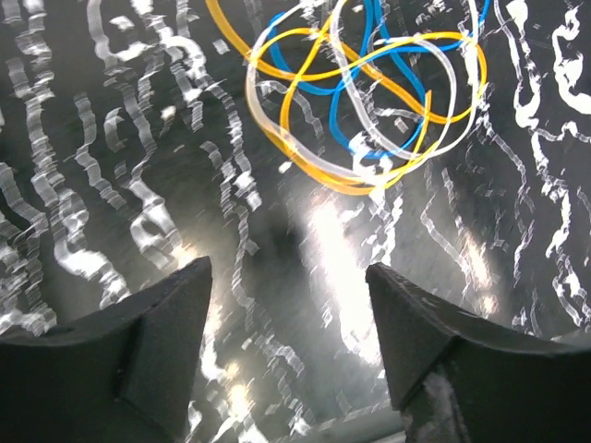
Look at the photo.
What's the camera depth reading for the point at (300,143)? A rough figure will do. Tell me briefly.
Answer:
Maybe 26 centimeters.
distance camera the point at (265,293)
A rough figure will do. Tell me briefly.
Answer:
26 centimeters, roughly.
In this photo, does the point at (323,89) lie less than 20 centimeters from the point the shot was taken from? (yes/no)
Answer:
no
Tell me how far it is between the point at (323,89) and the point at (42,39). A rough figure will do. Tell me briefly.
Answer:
Roughly 20 centimeters in a straight line.
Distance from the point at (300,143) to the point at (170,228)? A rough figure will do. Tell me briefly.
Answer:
Around 11 centimeters.
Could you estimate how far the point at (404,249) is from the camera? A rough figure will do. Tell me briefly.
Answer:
Depth: 27 centimeters.
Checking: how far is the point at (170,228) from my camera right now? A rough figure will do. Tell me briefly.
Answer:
I'd say 26 centimeters.
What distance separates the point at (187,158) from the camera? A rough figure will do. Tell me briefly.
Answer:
About 25 centimeters.
